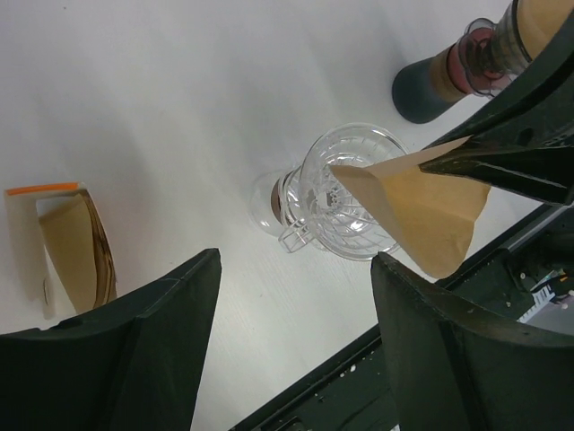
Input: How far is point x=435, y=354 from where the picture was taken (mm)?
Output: 81 millimetres, roughly.
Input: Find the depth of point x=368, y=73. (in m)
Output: Looks like 0.510 metres.
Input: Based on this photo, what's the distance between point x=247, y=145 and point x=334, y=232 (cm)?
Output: About 22.9 centimetres apart.
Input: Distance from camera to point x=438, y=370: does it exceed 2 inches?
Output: Yes
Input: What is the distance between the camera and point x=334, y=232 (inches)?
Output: Close to 10.5 inches.
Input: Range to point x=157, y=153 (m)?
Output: 0.415 metres.
